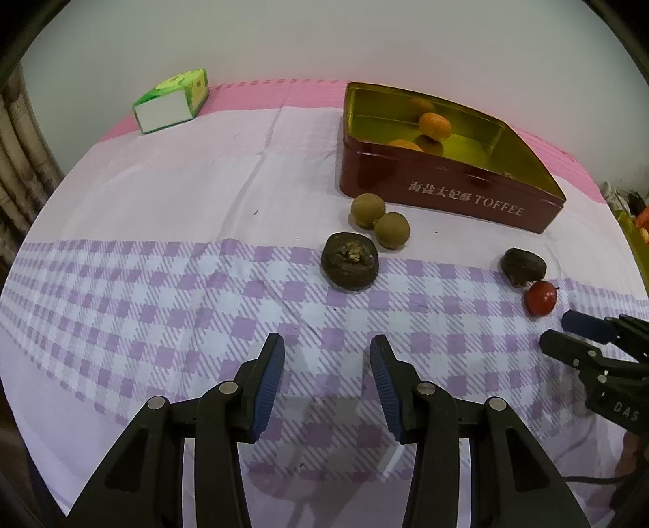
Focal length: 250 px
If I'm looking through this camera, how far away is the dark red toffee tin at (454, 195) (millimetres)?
Approximately 177 millimetres
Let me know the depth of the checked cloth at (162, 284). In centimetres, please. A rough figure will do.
Approximately 15 centimetres
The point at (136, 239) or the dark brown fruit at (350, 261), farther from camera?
The point at (136, 239)
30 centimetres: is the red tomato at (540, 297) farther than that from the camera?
No
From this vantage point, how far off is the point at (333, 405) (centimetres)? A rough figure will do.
Approximately 12 centimetres
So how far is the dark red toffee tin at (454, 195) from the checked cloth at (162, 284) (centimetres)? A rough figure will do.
Approximately 23 centimetres
